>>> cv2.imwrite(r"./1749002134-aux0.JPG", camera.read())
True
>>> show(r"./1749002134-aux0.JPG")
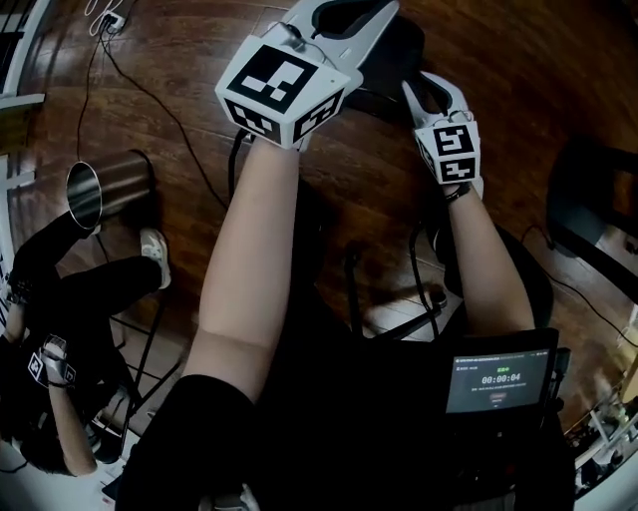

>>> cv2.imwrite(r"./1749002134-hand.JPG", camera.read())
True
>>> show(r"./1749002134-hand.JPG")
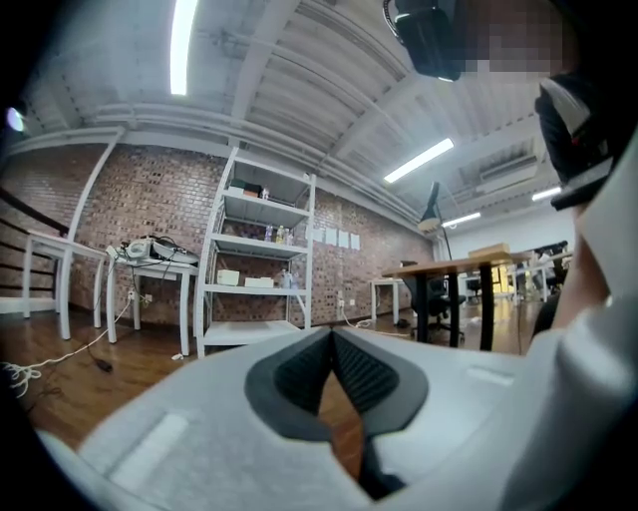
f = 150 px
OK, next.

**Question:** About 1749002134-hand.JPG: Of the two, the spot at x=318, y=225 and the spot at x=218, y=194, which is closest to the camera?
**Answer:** the spot at x=218, y=194

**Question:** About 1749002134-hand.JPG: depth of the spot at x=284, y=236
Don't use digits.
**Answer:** one hundred fifty-one centimetres

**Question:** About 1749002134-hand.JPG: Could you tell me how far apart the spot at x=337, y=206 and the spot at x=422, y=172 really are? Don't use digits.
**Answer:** one hundred ninety-eight centimetres

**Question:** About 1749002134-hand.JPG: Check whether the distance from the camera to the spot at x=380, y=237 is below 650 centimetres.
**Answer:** yes

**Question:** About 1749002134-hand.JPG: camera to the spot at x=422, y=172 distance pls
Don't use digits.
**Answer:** two hundred fifty-five centimetres

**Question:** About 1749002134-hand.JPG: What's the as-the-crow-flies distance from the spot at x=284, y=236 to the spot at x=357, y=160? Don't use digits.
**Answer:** two hundred twenty-one centimetres

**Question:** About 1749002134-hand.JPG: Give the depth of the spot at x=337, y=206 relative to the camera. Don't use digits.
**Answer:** two hundred seventy-eight centimetres

